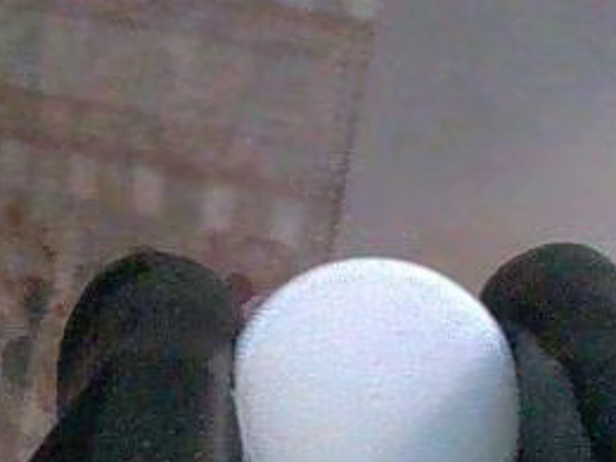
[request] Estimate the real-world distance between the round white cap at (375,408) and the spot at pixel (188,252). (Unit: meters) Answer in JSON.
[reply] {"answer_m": 0.63}
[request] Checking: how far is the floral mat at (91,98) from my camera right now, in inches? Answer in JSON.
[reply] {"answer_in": 28}
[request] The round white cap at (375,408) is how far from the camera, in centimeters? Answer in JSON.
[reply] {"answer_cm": 8}
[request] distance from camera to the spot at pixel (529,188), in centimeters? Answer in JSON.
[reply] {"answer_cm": 67}
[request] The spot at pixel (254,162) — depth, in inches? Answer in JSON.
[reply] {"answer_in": 28}
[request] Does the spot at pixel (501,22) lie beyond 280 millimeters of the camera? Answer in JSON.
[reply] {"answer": true}
